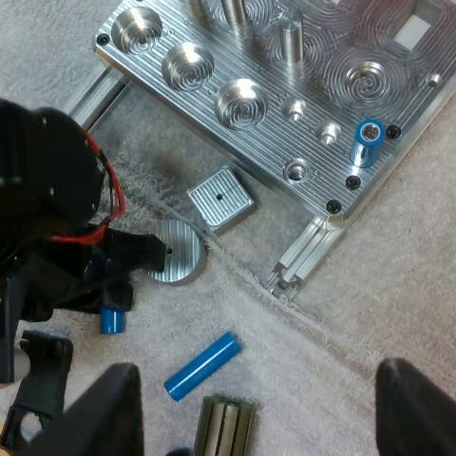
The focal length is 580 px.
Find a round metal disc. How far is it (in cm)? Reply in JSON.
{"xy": [175, 251], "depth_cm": 44.5}
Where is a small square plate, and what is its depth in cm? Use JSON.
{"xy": [220, 199], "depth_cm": 44.8}
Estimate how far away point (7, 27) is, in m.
0.533
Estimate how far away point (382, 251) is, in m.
0.453
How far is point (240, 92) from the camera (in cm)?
43.3
